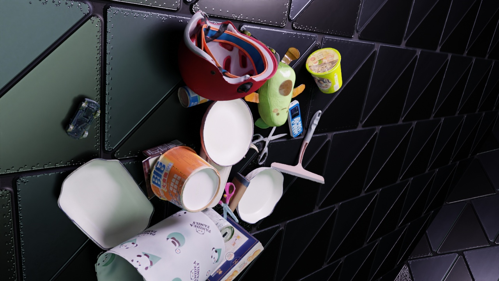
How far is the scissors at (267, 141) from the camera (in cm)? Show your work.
Edge pixels: (285, 133), (260, 165)
Actual size across the line of sight ≈ 13.4 cm
Size in the image = √((285 − 260)² + (165 − 133)²) = 41 px
Focal length ≈ 360 px
Distance = focal length × actual size / size in the image = 360 × 13.4 / 41 = 117.7 cm
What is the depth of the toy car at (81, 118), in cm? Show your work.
Edge pixels: (95, 101), (73, 138)
Actual size across the line of sight ≈ 9.1 cm
Size in the image = √((95 − 73)² + (138 − 101)²) = 43 px
Distance = focal length × actual size / size in the image = 360 × 9.1 / 43 = 76.2 cm
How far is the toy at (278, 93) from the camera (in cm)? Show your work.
Edge pixels: (296, 48), (247, 101)
Actual size across the line of sight ≈ 21.3 cm
Size in the image = √((296 − 247)² + (101 − 48)²) = 72 px
Distance = focal length × actual size / size in the image = 360 × 21.3 / 72 = 106.5 cm
